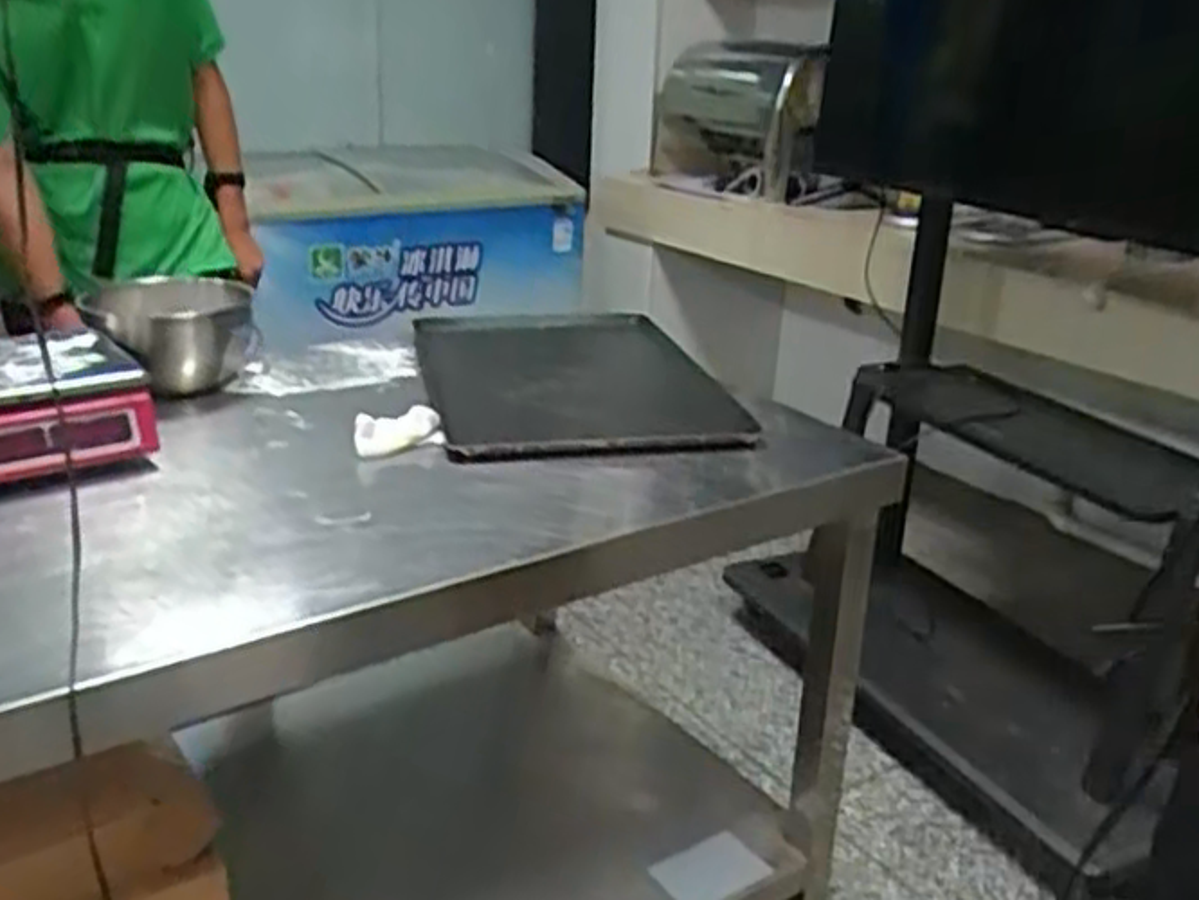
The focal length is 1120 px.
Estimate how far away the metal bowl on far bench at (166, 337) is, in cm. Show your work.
Endpoints: (78, 309), (252, 309)
Real span ≈ 24.9 cm
Span in pixels = 252 - 78 = 174 px
Depth = focal length × real span / span in pixels = 1120 × 24.9 / 174 = 160.3 cm
